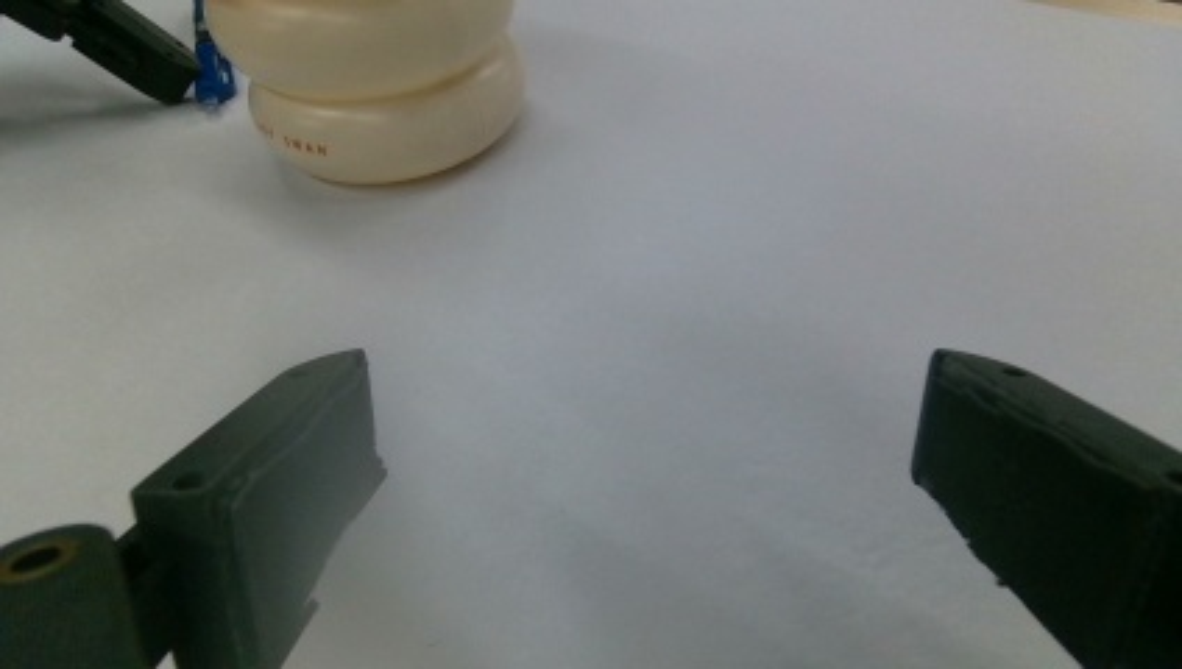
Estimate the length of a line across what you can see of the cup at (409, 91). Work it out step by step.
Real size ~ 9.3 cm
Endpoints: (249, 91), (522, 91)
Size in the image = 522 - 249 = 273 px
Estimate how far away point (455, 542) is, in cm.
13.0
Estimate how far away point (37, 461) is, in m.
0.15
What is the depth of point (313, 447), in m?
0.07
